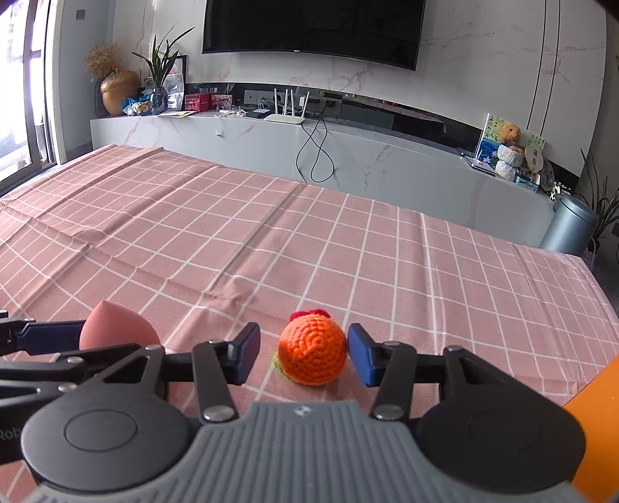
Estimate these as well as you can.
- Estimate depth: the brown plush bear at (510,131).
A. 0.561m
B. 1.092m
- B
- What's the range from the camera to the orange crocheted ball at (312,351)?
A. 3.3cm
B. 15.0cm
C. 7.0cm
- B
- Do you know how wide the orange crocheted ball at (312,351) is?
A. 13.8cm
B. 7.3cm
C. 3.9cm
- C
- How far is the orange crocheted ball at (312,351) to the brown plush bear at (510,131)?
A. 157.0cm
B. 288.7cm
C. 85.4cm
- A
